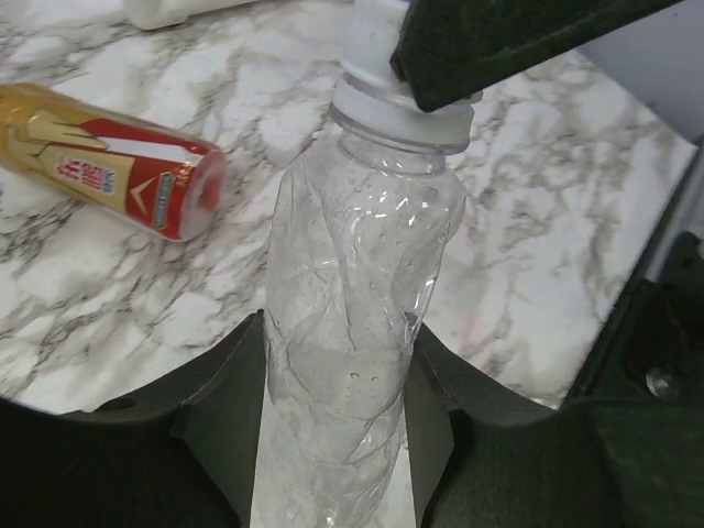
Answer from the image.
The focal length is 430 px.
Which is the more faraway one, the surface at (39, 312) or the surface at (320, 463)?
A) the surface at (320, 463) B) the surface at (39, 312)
B
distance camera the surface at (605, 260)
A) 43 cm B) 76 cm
A
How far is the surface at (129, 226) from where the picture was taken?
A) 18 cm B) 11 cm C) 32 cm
C
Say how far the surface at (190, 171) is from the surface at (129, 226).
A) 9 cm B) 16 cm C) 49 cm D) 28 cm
A
